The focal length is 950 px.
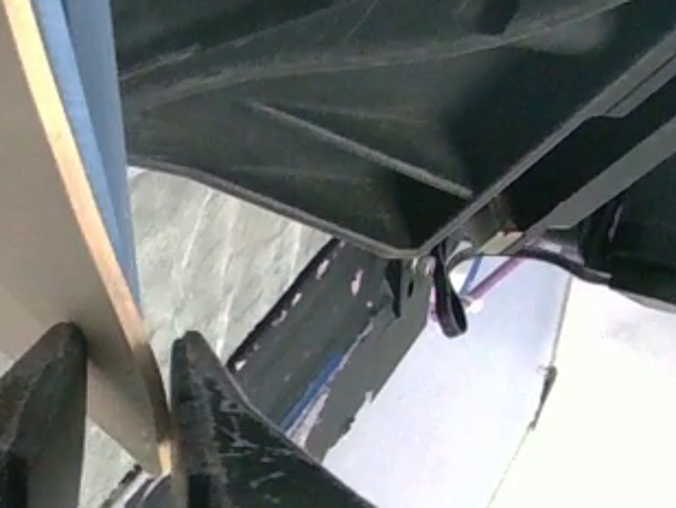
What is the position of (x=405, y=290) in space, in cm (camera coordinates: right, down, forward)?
(3.0, 1.7, 46.0)

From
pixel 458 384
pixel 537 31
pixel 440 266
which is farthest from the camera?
pixel 458 384

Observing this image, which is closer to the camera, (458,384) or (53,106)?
(53,106)

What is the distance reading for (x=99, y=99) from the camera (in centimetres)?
13.6

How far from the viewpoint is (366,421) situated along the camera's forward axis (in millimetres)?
489

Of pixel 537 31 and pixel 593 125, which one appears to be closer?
pixel 537 31

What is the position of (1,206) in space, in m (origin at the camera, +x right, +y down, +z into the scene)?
(-0.054, -0.008, 0.146)

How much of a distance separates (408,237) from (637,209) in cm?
27.2

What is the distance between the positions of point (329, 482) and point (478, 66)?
10.6 cm

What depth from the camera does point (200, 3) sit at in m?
0.18

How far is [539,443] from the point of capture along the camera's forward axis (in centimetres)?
109.4

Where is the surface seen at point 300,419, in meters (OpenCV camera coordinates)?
(-0.017, 0.069, 0.402)

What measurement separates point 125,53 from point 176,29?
0.037ft

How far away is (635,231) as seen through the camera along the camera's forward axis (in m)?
0.45

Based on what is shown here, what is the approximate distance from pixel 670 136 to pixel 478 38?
44 mm

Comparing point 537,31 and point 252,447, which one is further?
point 537,31

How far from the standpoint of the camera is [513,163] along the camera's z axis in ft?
0.58

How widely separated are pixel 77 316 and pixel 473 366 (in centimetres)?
56.3

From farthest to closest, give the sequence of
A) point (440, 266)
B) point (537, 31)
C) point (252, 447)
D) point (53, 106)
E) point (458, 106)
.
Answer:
point (440, 266) → point (458, 106) → point (537, 31) → point (53, 106) → point (252, 447)

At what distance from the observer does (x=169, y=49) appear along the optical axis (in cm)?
18.5

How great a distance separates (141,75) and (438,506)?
62.9cm

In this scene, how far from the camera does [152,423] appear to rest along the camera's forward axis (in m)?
0.14

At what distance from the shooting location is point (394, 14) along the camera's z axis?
15.7 centimetres
